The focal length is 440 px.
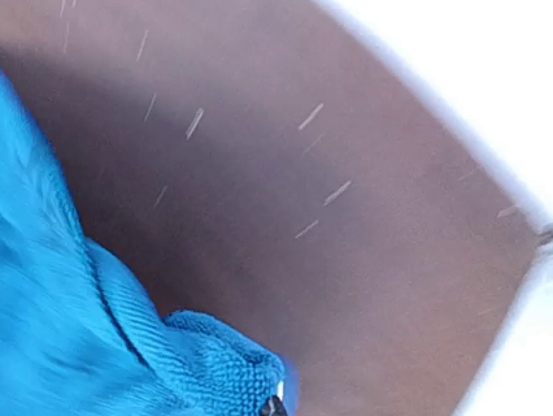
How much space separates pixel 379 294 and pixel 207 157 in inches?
6.69

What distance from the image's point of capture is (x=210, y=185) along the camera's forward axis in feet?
0.999

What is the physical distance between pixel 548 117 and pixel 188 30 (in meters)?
0.312

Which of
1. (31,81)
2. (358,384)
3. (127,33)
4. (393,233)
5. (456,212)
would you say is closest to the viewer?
(31,81)

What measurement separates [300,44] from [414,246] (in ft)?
0.624

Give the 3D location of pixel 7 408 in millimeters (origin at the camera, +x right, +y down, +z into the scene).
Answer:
(-150, 118, 201)

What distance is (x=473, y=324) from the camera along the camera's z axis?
1.209ft

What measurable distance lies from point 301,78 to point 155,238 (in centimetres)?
16.7

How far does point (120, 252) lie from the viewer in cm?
27.9

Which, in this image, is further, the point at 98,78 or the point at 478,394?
the point at 478,394

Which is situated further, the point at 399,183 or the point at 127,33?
the point at 399,183

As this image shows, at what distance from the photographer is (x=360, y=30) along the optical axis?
369mm

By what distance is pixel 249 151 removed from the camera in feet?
1.040

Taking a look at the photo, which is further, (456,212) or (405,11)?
(456,212)

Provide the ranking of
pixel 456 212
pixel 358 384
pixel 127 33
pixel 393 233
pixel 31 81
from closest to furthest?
pixel 31 81 → pixel 127 33 → pixel 358 384 → pixel 393 233 → pixel 456 212

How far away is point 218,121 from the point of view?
0.312 metres

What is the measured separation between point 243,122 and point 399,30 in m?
0.170

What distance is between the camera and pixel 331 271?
0.327m

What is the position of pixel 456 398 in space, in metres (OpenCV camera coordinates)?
(0.165, 0.174, 0.355)

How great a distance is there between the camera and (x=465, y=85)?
364mm

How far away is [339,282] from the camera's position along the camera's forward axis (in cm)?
32.8

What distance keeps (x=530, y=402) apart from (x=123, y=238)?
0.375m

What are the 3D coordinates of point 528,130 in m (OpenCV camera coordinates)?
(0.233, -0.067, 0.356)
